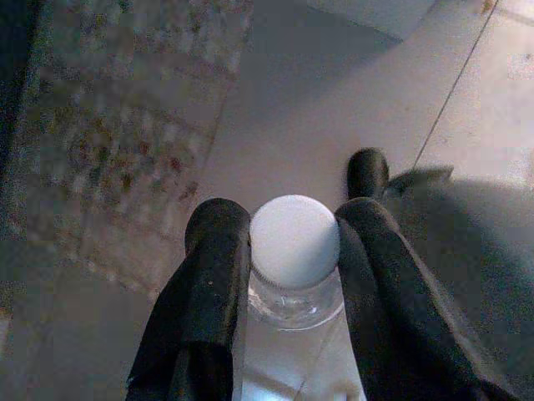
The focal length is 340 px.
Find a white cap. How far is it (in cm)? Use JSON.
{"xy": [294, 229], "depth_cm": 9.8}
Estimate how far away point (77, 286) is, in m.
0.770
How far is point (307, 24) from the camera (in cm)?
59.4
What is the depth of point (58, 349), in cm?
81.8
